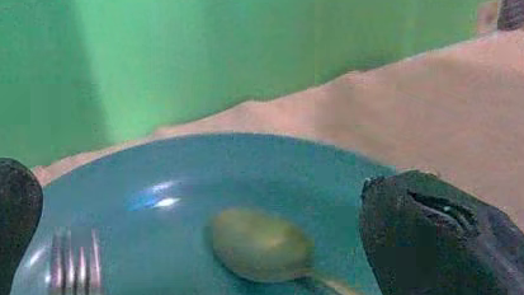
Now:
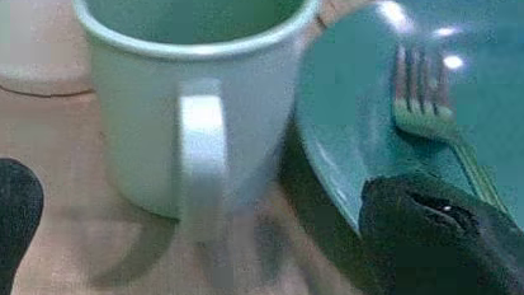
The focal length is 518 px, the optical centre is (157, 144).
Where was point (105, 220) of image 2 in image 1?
out of view
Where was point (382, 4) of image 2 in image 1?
hidden
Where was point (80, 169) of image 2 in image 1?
out of view
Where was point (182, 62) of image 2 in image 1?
out of view
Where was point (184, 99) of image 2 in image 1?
out of view
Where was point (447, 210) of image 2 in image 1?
on the gripper
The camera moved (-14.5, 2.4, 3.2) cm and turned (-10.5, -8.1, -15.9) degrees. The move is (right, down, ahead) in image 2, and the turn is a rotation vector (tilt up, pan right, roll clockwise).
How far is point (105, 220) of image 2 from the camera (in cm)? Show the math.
Match in image 1: out of view, so can't triangulate
Depth by eye: about 20.7 cm
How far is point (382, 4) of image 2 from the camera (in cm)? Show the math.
Match in image 1: hidden, so can't triangulate
Depth by eye: about 25.5 cm
